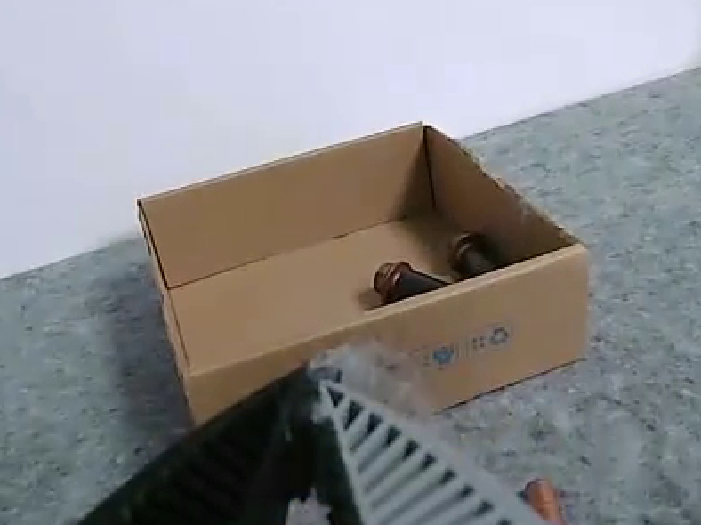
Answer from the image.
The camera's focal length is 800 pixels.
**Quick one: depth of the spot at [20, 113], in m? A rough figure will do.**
0.42 meters.

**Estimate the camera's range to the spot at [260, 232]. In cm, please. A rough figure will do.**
41 centimeters.

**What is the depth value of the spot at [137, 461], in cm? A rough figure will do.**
31 centimeters.

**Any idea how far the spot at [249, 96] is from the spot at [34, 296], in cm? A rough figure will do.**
16 centimeters.

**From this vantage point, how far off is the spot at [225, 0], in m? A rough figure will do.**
0.43 meters.

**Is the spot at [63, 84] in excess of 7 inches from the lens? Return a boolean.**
True

